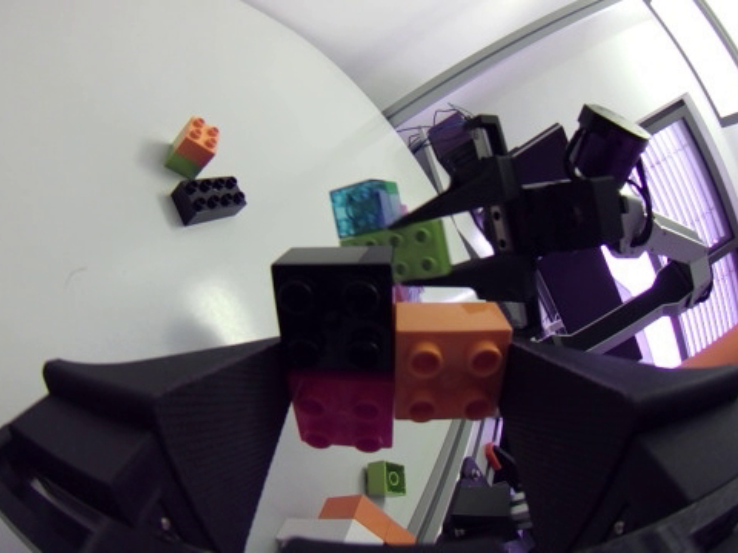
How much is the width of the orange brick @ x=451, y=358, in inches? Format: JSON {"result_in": 1.2}
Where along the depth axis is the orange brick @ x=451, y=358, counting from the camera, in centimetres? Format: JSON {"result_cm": 9.5}
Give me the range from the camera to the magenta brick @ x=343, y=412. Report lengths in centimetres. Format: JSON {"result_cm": 9.9}
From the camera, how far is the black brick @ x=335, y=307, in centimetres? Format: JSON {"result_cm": 9.3}
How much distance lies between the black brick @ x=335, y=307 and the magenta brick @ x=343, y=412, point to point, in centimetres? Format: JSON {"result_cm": 3.5}
